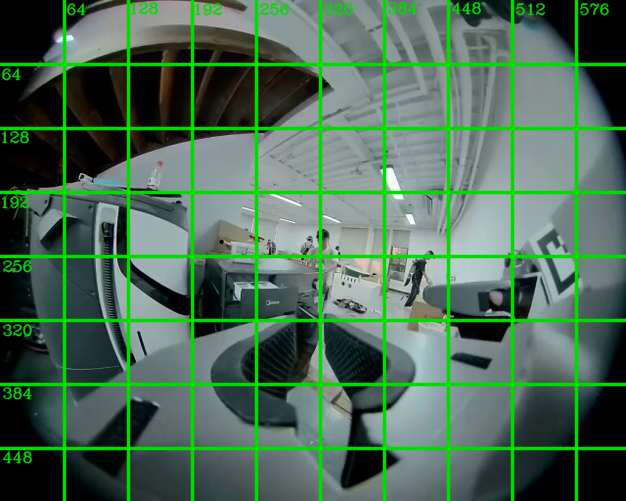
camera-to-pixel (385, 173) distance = 1.93 m
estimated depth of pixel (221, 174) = 1.51 m
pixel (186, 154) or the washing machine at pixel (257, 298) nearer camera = the washing machine at pixel (257, 298)
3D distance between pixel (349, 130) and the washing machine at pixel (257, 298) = 2.09 m
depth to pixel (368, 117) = 1.32 m
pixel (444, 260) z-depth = 3.80 m
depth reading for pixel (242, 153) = 1.65 m
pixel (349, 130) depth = 1.54 m
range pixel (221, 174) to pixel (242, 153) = 0.41 m
